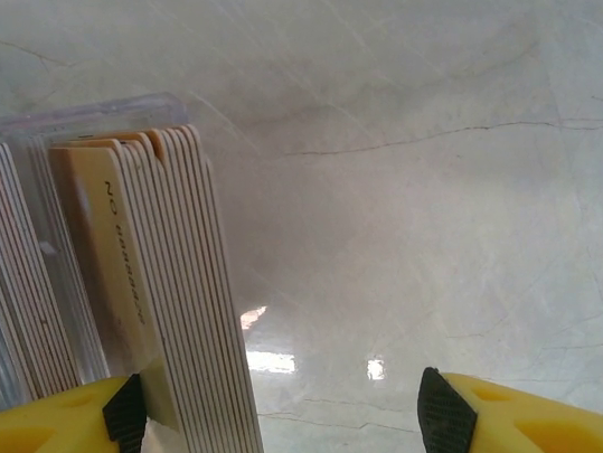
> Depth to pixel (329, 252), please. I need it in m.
0.146 m.
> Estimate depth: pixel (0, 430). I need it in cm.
6.6 cm.
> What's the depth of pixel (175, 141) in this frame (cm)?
7.3 cm.
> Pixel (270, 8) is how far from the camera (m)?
0.125 m.
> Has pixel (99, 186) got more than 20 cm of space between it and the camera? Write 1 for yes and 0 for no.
0
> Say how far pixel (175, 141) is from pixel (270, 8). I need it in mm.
72 mm.
